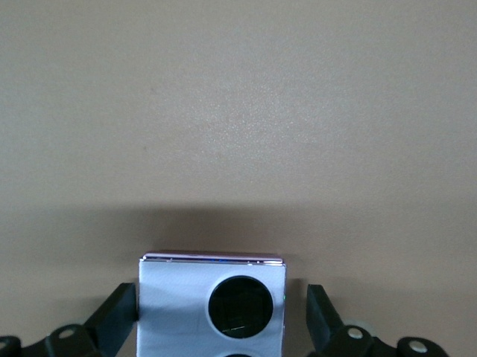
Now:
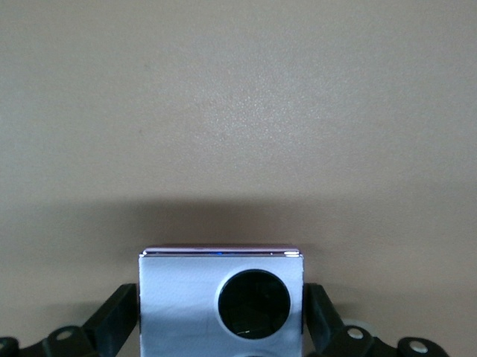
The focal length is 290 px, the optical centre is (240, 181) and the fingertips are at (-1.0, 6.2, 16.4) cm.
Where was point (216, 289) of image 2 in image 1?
[207, 292]
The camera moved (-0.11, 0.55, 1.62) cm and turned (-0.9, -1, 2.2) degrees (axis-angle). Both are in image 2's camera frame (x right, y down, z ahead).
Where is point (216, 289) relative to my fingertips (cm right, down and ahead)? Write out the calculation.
Same point in image 1: (207, 292)
Lens distortion: small
Without the rotation = (207, 292) rotated by (0.9, 1, -2.2) degrees = (216, 288)
Shift in y = 288 - 289 = -1 px, too small to triangulate
Estimated depth ≈ 12.8 cm
Right of the camera = (x - centre x) × depth / focal length = (216 - 240) × 12.8 / 290 = -1.1 cm
Down from the camera = (y - centre y) × depth / focal length = (289 - 181) × 12.8 / 290 = 4.8 cm
Offset = (right, down, depth) - fingertips = (-1.1, 4.8, 12.8) - (-1.0, 6.2, 16.4) = (-0.1, -1.4, -3.6) cm
Is that point where the fingertips would close? maybe
